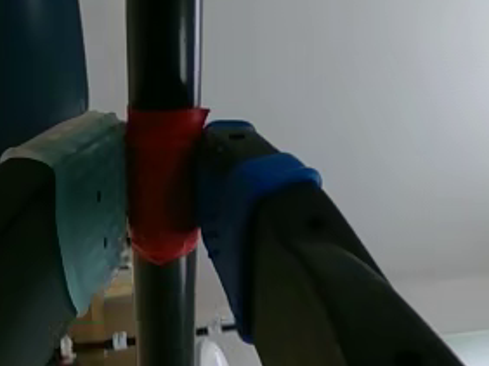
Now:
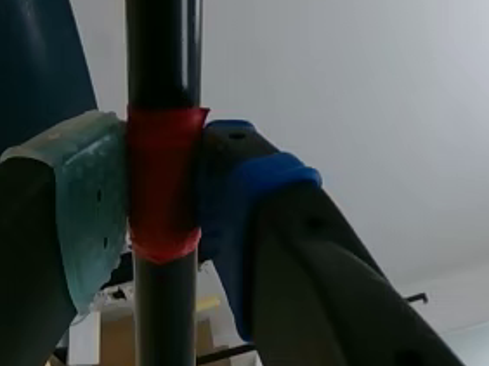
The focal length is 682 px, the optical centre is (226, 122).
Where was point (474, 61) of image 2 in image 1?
[456, 82]
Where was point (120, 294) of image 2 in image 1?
hidden
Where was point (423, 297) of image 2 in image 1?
hidden
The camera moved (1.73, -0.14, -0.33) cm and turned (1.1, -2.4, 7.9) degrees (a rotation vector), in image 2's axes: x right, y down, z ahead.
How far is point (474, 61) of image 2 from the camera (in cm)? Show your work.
In image 1: (456, 82)
Lens distortion: small
With the camera's turn undone = (456, 82) rotated by (-1.1, 2.4, -7.9) degrees = (481, 61)
Disparity in x = 481 - 474 = 7 px, too small to triangulate
Depth by eye ≈ 176.7 cm
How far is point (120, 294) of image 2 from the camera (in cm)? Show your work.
In image 1: hidden, so can't triangulate
Depth by eye ≈ 210.6 cm
